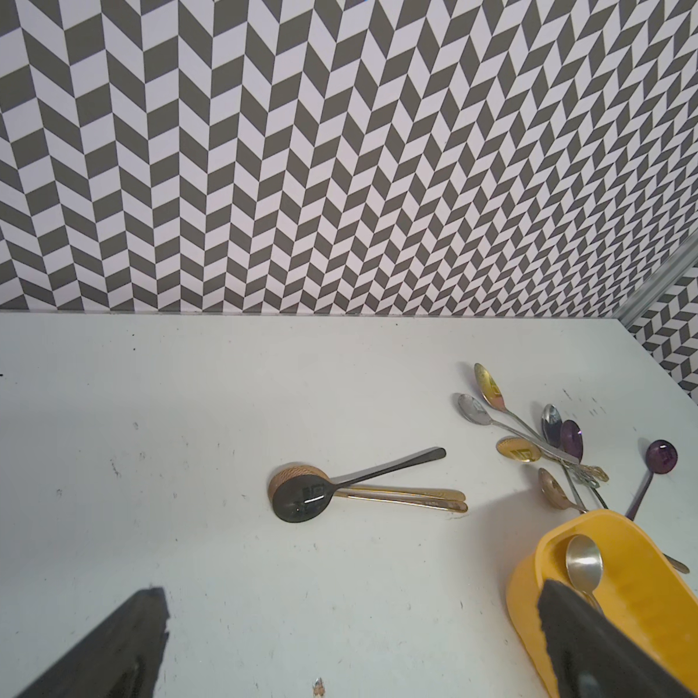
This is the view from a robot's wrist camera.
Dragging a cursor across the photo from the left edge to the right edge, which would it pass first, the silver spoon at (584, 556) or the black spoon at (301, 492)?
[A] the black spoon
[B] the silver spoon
[A]
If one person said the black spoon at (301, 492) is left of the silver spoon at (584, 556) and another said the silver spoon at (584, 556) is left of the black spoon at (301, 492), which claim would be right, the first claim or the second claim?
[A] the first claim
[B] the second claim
[A]
